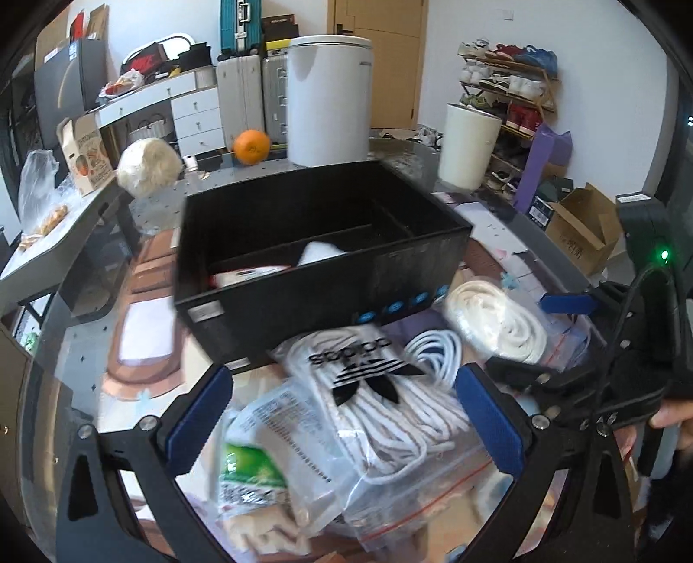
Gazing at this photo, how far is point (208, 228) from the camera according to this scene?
19.4cm

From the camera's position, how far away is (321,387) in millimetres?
116

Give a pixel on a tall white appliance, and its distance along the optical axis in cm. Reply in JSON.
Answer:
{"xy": [328, 100], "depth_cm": 32.1}

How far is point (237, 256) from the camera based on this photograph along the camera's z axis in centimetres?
22.7

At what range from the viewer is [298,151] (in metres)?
0.40

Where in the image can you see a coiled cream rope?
[497,315]

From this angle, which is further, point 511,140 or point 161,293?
point 511,140

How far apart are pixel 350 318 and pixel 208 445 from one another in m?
0.12

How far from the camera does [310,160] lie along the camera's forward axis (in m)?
0.40

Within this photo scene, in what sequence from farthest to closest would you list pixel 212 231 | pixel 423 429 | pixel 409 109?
1. pixel 409 109
2. pixel 212 231
3. pixel 423 429

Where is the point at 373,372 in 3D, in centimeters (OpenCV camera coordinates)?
(1.3, 4.1, 12.3)

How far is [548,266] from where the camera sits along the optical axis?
0.822ft

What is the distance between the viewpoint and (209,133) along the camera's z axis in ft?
4.80

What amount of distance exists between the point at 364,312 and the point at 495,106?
6.019ft

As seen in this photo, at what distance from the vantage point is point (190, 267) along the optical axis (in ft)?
0.47

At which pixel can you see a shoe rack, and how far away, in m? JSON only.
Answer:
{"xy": [506, 87], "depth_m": 0.962}

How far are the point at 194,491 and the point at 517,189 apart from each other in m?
1.67

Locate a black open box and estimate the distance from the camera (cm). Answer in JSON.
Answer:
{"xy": [320, 264], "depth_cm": 12.0}

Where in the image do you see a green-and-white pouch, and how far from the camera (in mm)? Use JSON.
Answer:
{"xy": [269, 454], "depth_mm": 106}

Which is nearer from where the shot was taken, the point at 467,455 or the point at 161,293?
the point at 467,455

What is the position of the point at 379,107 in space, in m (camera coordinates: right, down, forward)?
(0.324, -1.713, 2.098)

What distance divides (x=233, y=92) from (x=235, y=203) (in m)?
1.77

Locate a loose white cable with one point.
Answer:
[433, 351]
